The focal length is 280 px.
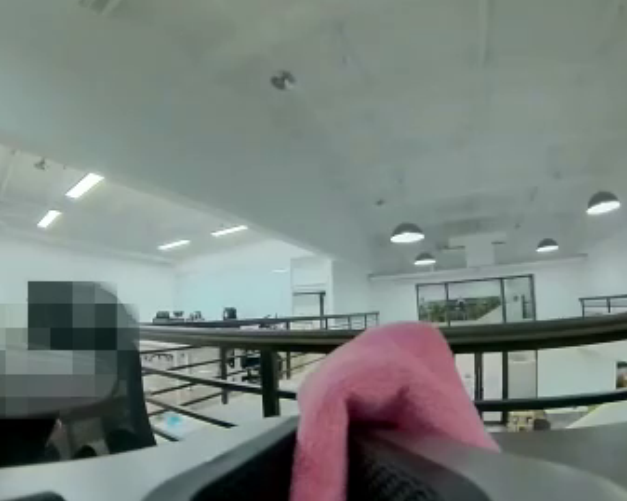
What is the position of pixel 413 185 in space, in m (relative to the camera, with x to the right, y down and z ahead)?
(1.741, -1.154, 4.709)

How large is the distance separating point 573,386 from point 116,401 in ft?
26.04

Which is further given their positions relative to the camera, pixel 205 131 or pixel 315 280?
pixel 315 280

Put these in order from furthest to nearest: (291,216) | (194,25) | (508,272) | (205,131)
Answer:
1. (508,272)
2. (291,216)
3. (205,131)
4. (194,25)

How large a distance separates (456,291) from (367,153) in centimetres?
395.9

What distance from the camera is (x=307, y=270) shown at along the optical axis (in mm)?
5936

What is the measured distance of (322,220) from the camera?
15.098ft

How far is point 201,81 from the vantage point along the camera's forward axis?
2500 millimetres

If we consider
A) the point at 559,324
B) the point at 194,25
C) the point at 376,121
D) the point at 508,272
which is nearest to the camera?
the point at 559,324

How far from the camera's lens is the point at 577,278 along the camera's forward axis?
15.836 feet

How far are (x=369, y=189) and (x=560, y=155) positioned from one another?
3.29 m

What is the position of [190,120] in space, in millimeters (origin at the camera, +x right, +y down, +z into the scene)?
(-1171, -1258, 2483)

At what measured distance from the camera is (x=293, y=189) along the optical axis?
3870 mm

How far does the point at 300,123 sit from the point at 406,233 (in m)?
2.08

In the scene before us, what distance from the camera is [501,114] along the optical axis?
305.2cm

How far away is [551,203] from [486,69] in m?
3.61

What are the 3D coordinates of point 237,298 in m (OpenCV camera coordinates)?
(-1.708, 1.065, 6.092)

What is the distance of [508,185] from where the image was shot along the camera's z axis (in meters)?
4.47

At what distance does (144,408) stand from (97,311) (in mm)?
333

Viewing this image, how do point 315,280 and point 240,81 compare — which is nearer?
point 240,81

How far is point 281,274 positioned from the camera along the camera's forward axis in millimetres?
6017

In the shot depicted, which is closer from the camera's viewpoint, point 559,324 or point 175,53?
point 559,324

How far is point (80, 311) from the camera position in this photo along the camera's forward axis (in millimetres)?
597
